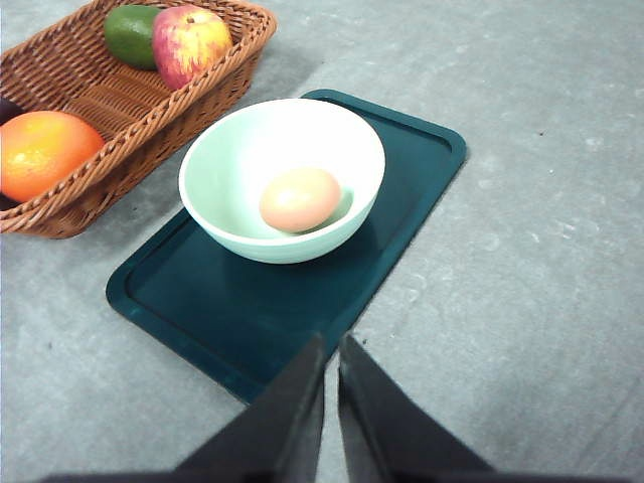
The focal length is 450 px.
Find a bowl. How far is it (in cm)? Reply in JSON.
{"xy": [269, 138], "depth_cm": 33.8}
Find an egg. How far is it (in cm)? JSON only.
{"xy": [300, 198], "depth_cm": 29.9}
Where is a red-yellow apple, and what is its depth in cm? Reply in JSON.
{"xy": [191, 37], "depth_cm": 37.1}
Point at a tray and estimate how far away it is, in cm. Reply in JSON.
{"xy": [233, 314], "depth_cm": 30.0}
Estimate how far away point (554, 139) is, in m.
0.382
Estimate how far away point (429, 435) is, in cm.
7.6
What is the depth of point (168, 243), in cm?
33.9
